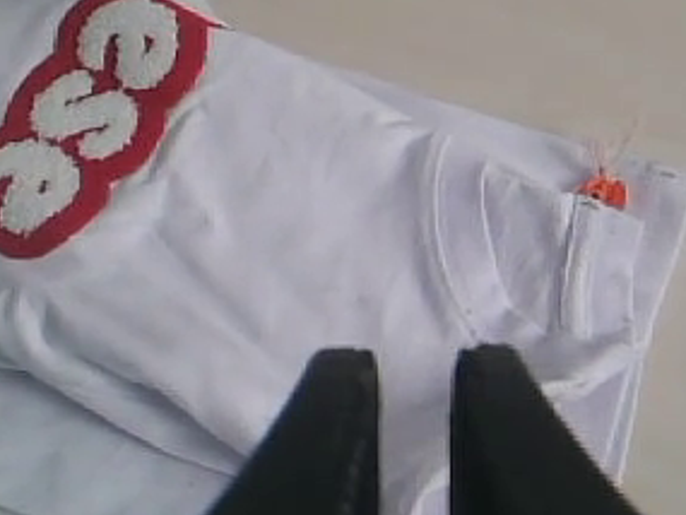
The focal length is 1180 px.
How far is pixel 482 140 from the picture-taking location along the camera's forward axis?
49.2 centimetres

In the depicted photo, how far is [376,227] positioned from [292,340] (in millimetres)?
55

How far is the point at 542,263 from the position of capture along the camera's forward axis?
43.6cm

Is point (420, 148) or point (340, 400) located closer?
point (340, 400)

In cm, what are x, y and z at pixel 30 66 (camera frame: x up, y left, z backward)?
(7.9, 12.9, -49.4)

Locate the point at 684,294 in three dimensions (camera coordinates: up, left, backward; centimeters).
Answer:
(-1.4, -13.1, -45.4)

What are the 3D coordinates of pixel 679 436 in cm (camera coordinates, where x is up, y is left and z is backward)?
(-6.2, -11.7, -41.9)

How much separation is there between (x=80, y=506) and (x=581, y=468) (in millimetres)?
340

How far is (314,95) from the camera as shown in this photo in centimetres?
47.4

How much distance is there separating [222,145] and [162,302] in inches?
2.74

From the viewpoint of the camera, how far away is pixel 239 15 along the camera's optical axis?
55.4cm

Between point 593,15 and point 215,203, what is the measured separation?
21.3 cm

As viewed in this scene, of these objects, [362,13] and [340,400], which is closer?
[340,400]

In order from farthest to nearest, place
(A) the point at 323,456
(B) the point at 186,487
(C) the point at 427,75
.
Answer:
(C) the point at 427,75
(B) the point at 186,487
(A) the point at 323,456

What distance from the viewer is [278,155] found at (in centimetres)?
46.5

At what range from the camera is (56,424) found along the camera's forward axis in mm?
427

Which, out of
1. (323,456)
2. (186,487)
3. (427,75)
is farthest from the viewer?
(427,75)

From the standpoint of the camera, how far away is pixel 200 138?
0.467 metres

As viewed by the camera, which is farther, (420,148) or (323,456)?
(420,148)

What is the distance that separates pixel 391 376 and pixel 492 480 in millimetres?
331

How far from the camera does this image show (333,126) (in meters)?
0.467

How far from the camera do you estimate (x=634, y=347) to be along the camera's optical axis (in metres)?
0.426

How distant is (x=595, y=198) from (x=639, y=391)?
0.081 m
